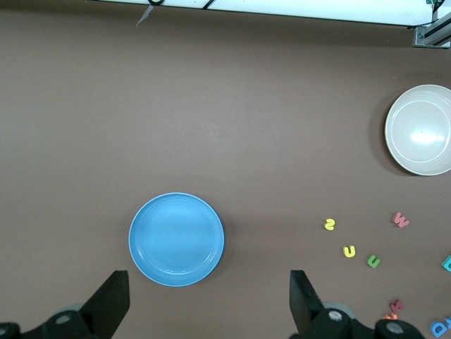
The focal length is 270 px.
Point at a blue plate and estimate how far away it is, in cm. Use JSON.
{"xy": [176, 236], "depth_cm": 58.9}
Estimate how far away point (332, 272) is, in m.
0.61
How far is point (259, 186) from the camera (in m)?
0.60
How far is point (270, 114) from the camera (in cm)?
59.6
